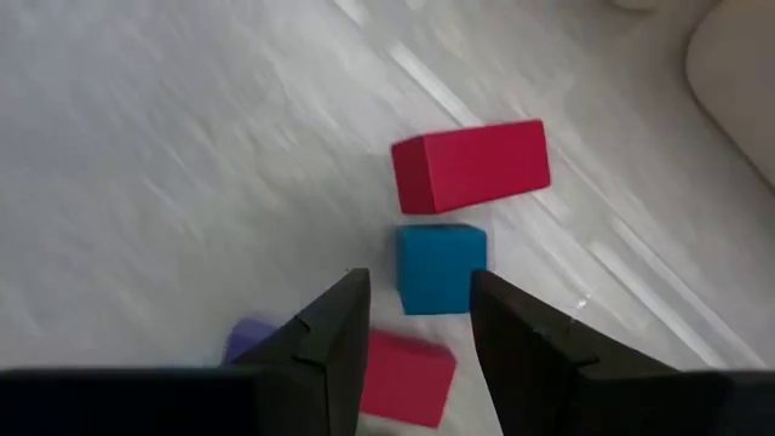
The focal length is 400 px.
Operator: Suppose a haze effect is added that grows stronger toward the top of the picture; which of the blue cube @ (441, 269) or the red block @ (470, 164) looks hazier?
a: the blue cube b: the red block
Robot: b
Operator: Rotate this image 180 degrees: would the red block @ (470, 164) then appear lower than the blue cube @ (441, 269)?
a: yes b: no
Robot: a
